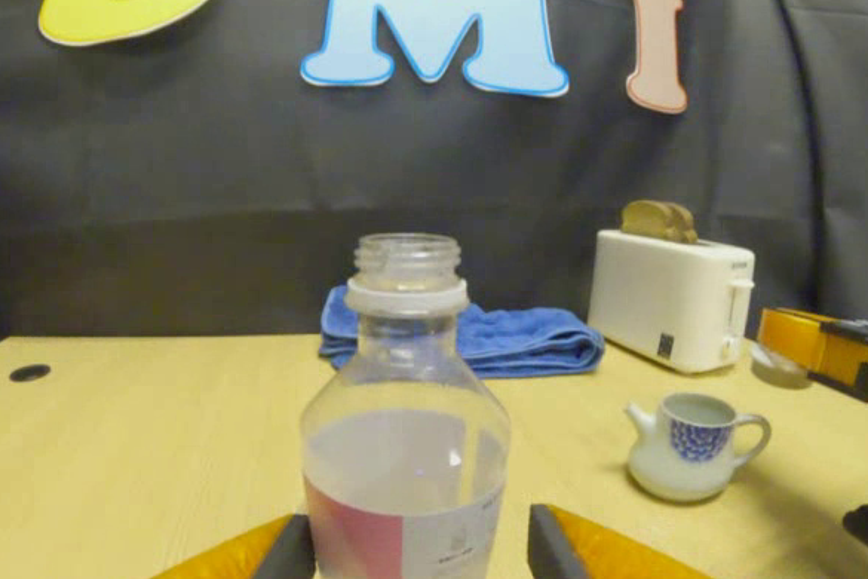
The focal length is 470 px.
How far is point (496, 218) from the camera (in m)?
0.610
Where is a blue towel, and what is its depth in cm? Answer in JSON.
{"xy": [536, 342], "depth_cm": 56.5}
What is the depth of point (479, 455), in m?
0.123
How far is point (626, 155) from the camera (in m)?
0.619
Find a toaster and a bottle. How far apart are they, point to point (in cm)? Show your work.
Toaster: pixel (668, 312), depth ≈ 52.2 cm
Bottle: pixel (404, 423), depth ≈ 12.0 cm
Offset across the image ≈ 32.2 cm
Depth offset = 52.2 - 12.0 = 40.2 cm
Straight-line distance = sqrt(offset across the image^2 + depth offset^2) = sqrt(32.2^2 + 40.2^2) = 51.5 cm
